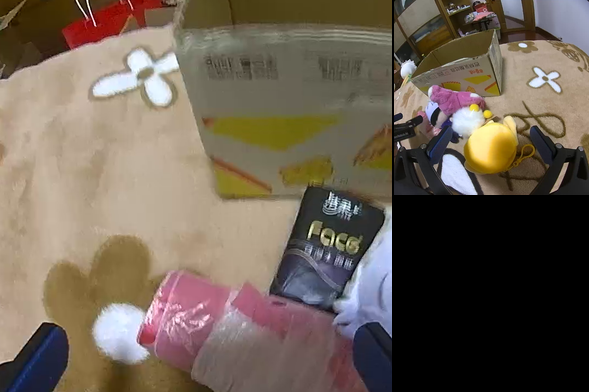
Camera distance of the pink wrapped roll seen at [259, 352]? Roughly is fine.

13 cm

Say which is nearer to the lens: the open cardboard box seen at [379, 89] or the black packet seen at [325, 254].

the open cardboard box

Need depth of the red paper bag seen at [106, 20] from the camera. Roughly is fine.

68 cm

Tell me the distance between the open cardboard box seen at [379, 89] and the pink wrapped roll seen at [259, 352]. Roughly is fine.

12 cm

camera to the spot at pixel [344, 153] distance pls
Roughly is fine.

15 cm

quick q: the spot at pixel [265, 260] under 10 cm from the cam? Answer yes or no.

no

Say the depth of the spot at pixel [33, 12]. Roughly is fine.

110 cm

